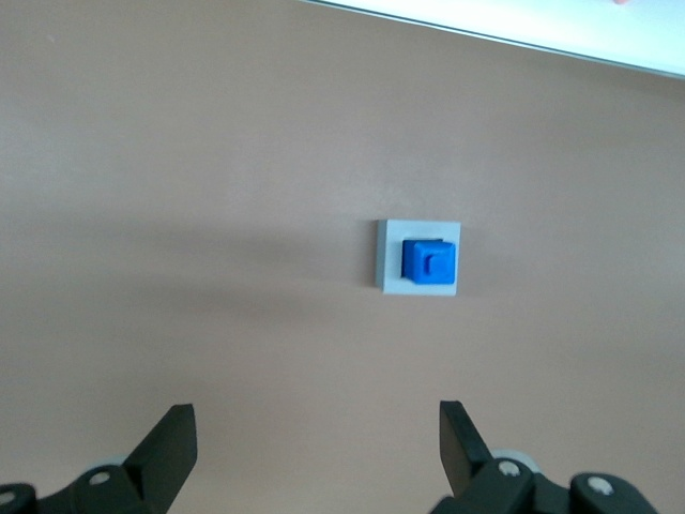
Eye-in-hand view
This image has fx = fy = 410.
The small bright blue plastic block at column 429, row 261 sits 47.4 centimeters from the camera.
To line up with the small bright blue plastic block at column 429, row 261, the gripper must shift right.
